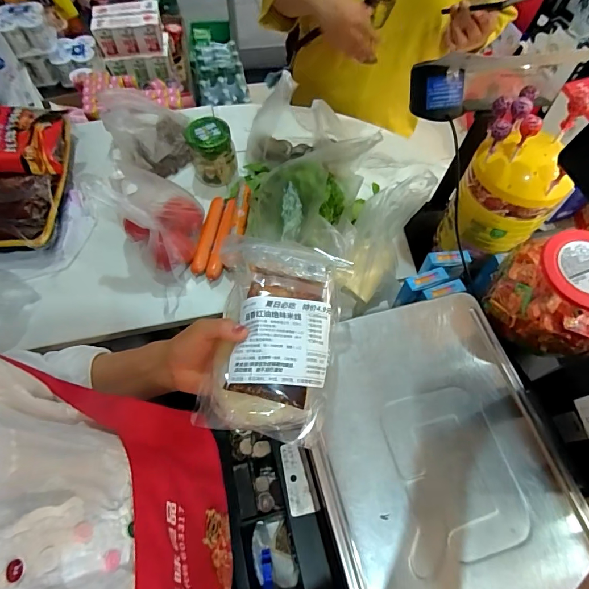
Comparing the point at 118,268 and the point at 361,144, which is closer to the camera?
the point at 361,144

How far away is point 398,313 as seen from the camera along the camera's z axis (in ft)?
1.608

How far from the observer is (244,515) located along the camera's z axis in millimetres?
481

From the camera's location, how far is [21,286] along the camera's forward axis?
68.3 cm

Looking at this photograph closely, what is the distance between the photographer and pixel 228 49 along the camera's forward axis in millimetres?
1497

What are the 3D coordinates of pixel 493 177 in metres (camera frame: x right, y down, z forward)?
(0.275, -0.162, 0.542)

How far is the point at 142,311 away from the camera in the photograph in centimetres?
70.4

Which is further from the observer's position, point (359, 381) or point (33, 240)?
point (33, 240)

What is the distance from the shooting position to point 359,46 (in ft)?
2.502

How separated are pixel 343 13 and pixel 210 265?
51.7cm

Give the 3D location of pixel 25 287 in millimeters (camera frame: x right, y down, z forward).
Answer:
(-476, -12, 692)

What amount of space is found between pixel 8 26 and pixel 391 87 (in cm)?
106.0

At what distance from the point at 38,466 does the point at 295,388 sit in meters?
0.191

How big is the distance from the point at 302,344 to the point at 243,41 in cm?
224.2

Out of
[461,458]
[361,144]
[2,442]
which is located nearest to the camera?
[2,442]

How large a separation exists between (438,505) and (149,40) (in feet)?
4.791

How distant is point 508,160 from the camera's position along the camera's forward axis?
53.0 centimetres

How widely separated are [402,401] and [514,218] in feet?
1.085

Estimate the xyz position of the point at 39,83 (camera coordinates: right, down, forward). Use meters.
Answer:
(-0.793, -0.655, 1.217)

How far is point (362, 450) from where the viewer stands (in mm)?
417

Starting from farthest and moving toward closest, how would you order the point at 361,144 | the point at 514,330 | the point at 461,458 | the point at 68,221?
the point at 68,221
the point at 361,144
the point at 514,330
the point at 461,458

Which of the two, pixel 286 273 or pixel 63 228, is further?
pixel 63 228

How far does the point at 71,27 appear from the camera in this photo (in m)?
1.282
